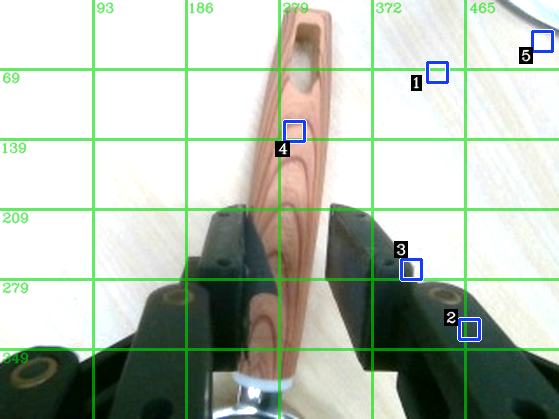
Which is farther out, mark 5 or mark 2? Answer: Mark 5
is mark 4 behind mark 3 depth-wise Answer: Yes
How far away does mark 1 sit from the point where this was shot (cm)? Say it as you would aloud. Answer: Fourteen centimetres
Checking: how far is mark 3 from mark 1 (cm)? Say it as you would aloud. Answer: Nine centimetres
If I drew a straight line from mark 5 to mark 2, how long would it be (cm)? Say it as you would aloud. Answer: Thirteen centimetres
